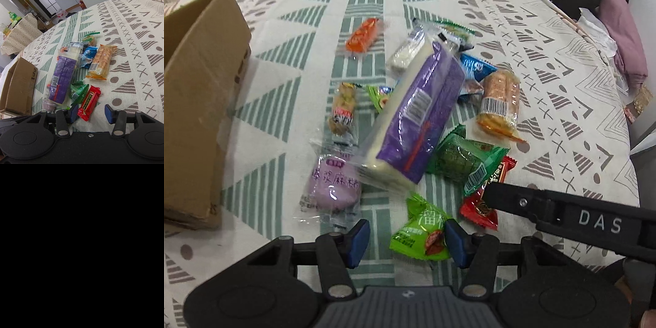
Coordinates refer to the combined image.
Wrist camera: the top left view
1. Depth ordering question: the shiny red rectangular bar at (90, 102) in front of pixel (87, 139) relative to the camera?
nope
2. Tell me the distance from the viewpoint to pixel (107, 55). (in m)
0.188 metres
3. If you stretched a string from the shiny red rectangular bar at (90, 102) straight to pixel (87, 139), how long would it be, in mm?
122 millimetres
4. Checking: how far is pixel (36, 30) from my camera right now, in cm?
85.7 centimetres
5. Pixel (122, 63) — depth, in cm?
18.6 centimetres
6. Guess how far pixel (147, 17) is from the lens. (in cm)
19.7 centimetres
